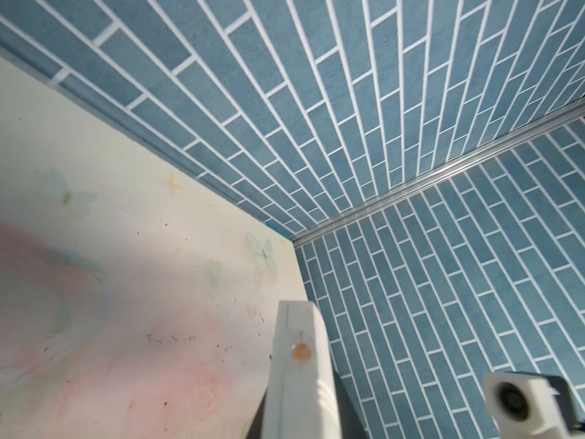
1. Is the gap between the camera and point (79,97) smaller than 26 cm? Return JSON.
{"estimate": false}
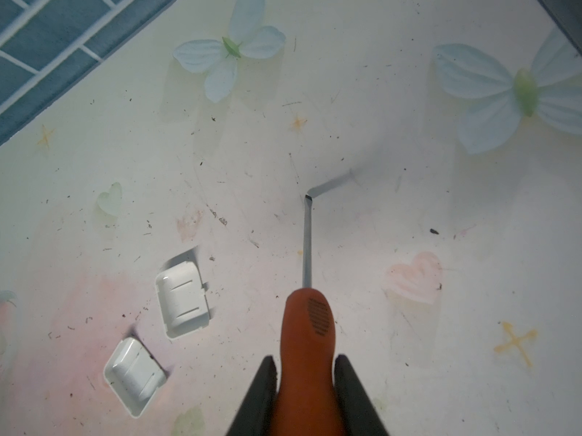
2. Is the gap between the camera and point (66,170) smaller than 70 cm? Return JSON.
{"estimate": true}
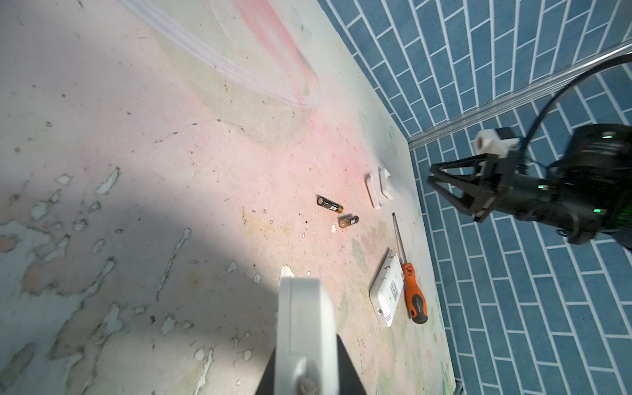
3. Is the gap between the camera and point (422,53) smaller than 20 cm? Return JSON.
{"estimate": false}
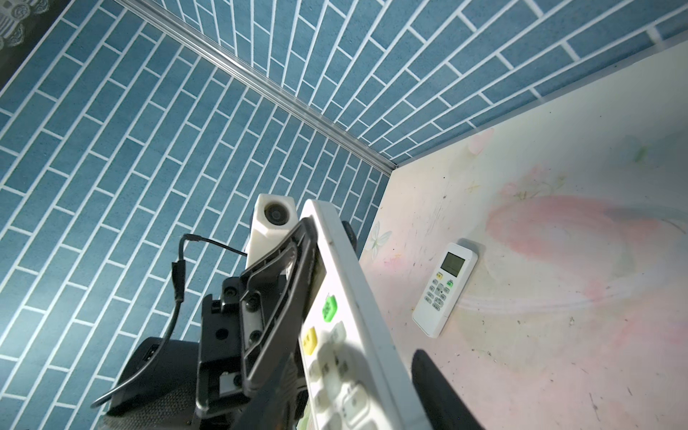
4. Is the gap between the camera and point (142,160) smaller than 100 cm? Return JSON.
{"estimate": true}
